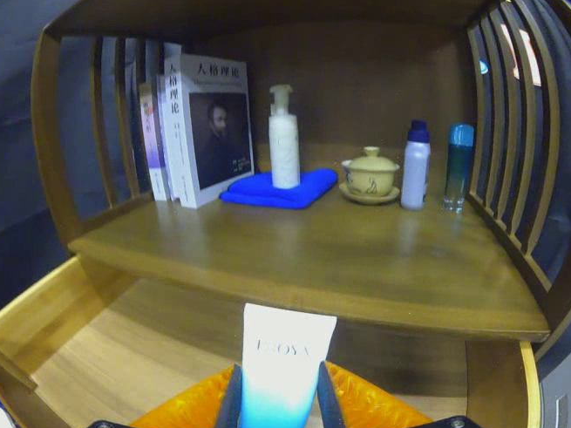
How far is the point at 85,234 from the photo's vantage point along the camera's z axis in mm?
340

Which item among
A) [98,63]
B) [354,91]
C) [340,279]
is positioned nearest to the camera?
[340,279]

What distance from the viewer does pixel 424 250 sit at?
25.8cm

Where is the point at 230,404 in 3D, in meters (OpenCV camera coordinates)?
(-0.022, 0.087, 0.089)

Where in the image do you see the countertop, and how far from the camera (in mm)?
[321,262], 248 mm

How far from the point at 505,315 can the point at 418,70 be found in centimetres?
43.6

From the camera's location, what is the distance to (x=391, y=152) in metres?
0.46

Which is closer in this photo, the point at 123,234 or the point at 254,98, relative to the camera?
the point at 123,234

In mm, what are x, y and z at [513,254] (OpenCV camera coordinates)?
(235, 37, 221)

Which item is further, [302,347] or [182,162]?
[182,162]

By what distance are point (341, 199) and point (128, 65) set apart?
0.44 metres

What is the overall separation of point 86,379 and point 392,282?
345mm

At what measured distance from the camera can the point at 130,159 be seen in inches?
16.30

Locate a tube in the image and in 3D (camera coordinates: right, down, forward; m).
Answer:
(279, 385), at (-0.002, 0.097, 0.118)

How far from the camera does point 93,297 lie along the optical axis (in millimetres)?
321

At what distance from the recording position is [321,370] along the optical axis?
0.12 meters

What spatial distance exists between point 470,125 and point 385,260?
34.5 centimetres

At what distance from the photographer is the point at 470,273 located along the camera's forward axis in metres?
0.21

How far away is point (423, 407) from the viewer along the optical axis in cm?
18.4
